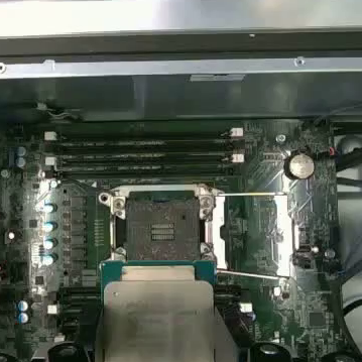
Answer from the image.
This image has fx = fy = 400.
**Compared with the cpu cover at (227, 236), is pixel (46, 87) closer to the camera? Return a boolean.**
true

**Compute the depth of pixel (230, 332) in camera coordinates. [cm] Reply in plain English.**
Estimated at 13.5 cm.

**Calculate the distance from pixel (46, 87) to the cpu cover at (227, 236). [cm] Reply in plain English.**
That's roughly 18.2 cm.

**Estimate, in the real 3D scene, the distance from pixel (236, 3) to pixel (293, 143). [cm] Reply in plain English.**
~13.8 cm

